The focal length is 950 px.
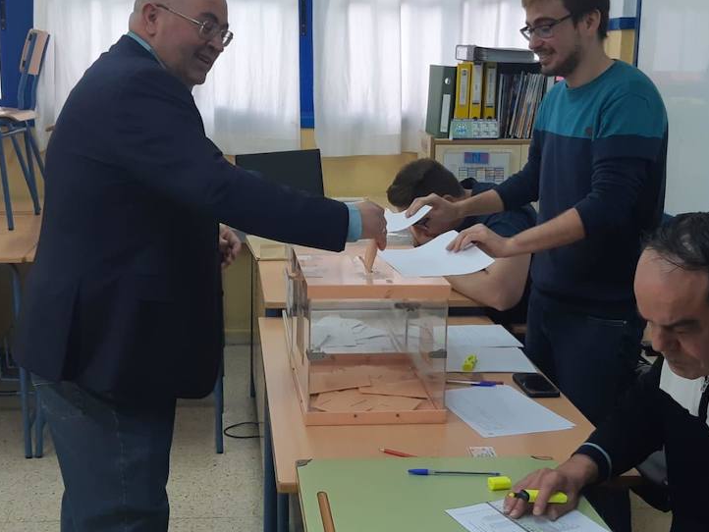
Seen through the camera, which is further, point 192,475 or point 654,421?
point 192,475

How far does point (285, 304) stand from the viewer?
8.03ft

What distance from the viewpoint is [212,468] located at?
3411 mm

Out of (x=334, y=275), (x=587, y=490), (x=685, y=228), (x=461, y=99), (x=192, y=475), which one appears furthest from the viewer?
(x=461, y=99)

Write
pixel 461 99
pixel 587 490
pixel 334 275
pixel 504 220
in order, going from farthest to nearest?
pixel 461 99 → pixel 504 220 → pixel 334 275 → pixel 587 490

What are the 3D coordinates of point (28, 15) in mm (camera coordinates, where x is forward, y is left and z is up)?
(4414, 1548, 1193)

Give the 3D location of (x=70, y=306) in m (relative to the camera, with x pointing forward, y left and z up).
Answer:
(1.75, 0.53, -0.08)

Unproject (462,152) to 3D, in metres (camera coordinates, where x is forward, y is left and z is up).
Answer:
(4.24, -0.48, 0.51)

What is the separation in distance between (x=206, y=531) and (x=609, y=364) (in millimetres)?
1426

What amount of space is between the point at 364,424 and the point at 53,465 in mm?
1985

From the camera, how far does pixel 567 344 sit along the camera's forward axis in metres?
2.23

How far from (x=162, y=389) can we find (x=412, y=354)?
1.74 ft

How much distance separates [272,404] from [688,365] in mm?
872

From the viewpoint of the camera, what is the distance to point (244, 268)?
465cm

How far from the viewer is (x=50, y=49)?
4.27 m

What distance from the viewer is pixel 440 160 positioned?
4214mm

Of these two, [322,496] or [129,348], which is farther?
[129,348]

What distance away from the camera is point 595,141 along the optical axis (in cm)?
208

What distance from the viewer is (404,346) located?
203 centimetres

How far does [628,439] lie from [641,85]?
88cm

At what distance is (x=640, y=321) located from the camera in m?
2.18

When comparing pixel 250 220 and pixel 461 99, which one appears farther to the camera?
pixel 461 99

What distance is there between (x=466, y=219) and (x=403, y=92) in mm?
2016
